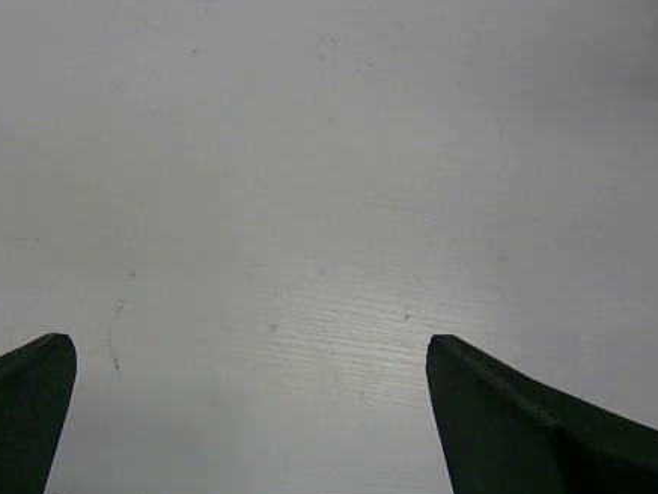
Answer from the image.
How far is the point at <481, 265> from where the picture was taken, in cm? Tell me briefly.
Answer: I'd estimate 39.7cm.
Compare the depth of the point at <223, 461> and the point at <482, 164>. Which is farther? Tell me briefly.
Answer: That's the point at <482, 164>.
Please tell me the depth of the point at <130, 237> as seen from the camera. I need it in cm. Tell me briefly.
Answer: That's 35.4cm.
How far is the point at <166, 97> from where the picture was taken, in cm? Tell me briefly.
Answer: Looks like 38.1cm.
Distance of the point at <547, 338> from the lens, in cm? Tell me briefly.
Answer: The depth is 39.5cm.
what is distance of the point at <478, 280> to the camera
I need it in cm. Tell me briefly.
Answer: Its depth is about 39.4cm.
